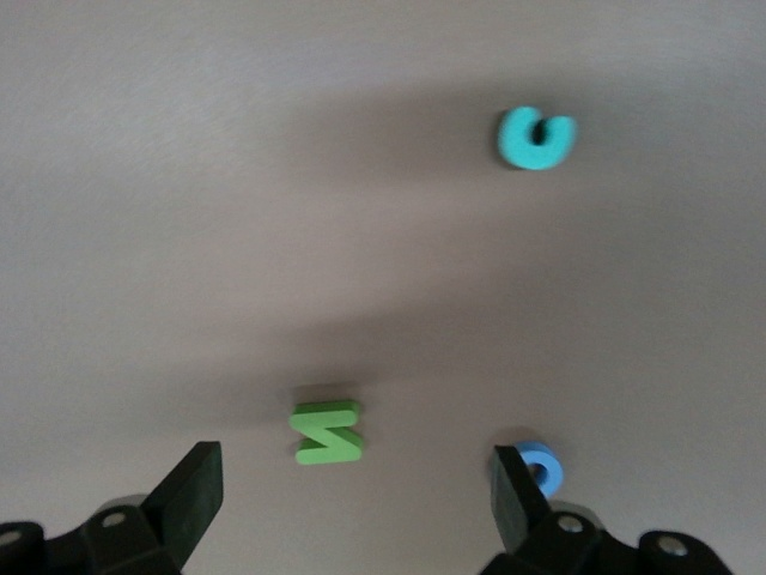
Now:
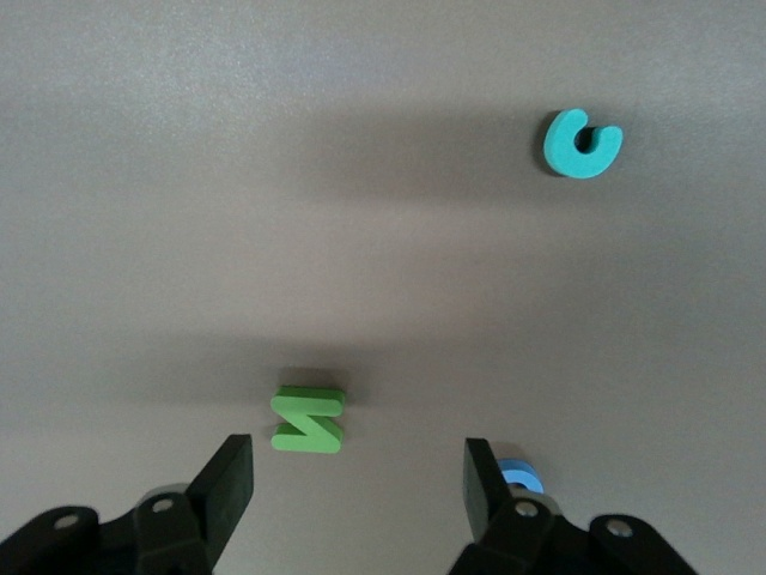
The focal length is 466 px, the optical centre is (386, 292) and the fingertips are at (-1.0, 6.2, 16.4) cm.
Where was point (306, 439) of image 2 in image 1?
[328, 451]
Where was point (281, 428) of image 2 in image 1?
[303, 443]
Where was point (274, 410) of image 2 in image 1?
[293, 427]
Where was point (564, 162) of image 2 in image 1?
[521, 156]
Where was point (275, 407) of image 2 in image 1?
[294, 425]
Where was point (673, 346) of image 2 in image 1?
[662, 312]
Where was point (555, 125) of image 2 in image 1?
[507, 123]
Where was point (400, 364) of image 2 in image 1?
[404, 368]
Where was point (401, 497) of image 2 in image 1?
[428, 494]
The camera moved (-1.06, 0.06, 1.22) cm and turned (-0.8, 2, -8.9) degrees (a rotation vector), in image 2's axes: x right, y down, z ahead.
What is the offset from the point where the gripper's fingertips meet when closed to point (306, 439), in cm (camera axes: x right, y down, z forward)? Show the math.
Match in image 1: (328, 451)
Lens distortion: small
Without the rotation = (328, 451) rotated by (0.8, -2, 8.9) degrees = (288, 433)
Shift in x = 288 − 306 = -18 px
Pixels from centre = 288 − 386 = -98 px
Depth = (focal length × move right − pixels from centre × move ahead) ÷ shift = (466 × (-1.06) − (-98) × 1.22) ÷ (-18) = (-493.96 − (-119.56)) ÷ (-18) = -374.4 ÷ (-18) = 20.8 cm
Right of the camera = (x − centre x) × depth ÷ focal length = (306 − 386) × 20.8 ÷ 466 = -3.6 cm
Down from the camera = (y − centre y) × depth ÷ focal length = (439 − 292) × 20.8 ÷ 466 = 6.6 cm
From the fingertips = (right, down, depth) − fingertips = (-3.6, 6.6, 20.8) − (-1.0, 6.2, 16.4) = (-2.6, 0.4, 4.4) cm
Between the fingers? no
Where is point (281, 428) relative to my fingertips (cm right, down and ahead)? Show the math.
Match in image 1: (303, 443)
Lens distortion: small, but the shift is too small to rely on once the turn is undone
Estimated depth ≈ 21.3 cm
Right of the camera = (x − centre x) × depth ÷ focal length = (281 − 386) × 21.3 ÷ 466 = -4.8 cm
Down from the camera = (y − centre y) × depth ÷ focal length = (428 − 292) × 21.3 ÷ 466 = 6.2 cm
From the fingertips = (right, down, depth) − fingertips = (-4.8, 6.2, 21.3) − (-1.0, 6.2, 16.4) = (-3.8, 0.0, 4.9) cm
Between the fingers? no
